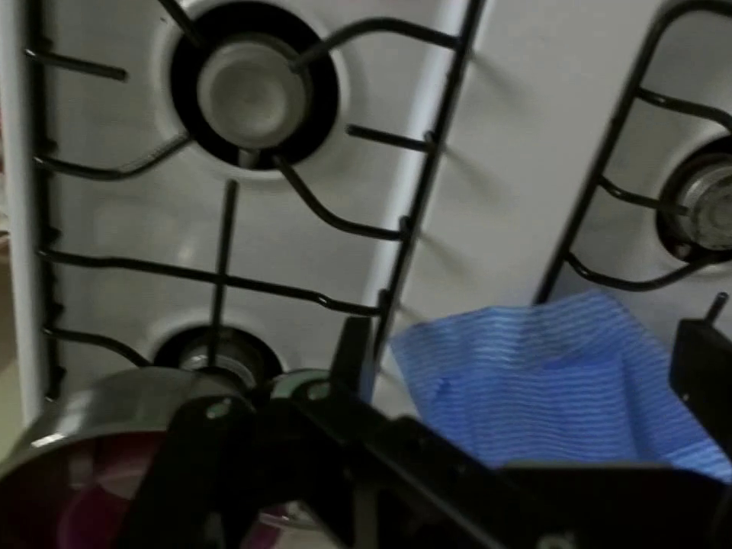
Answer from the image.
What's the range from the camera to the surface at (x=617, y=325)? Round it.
15in
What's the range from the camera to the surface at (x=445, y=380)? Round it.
17in
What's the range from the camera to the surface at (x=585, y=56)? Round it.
13in
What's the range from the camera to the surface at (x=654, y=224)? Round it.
15in
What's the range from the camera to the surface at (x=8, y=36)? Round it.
13in
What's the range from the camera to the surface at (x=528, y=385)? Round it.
16in
